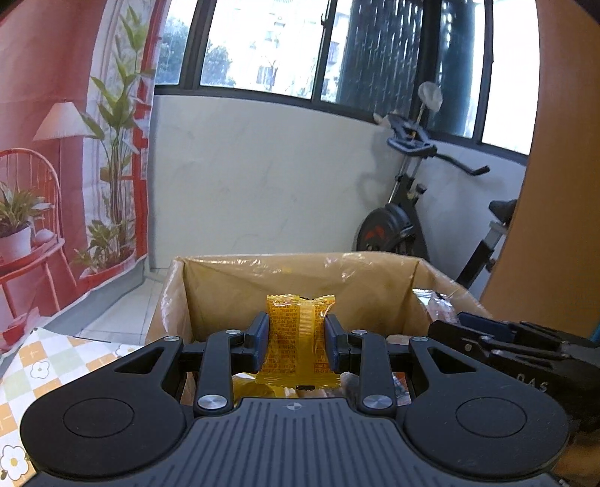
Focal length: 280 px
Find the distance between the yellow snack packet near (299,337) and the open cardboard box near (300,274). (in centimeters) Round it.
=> 16 centimeters
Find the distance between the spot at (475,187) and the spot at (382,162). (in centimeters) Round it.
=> 68 centimeters
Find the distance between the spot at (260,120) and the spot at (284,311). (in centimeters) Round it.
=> 147 centimeters
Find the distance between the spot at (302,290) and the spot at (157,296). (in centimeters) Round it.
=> 122 centimeters
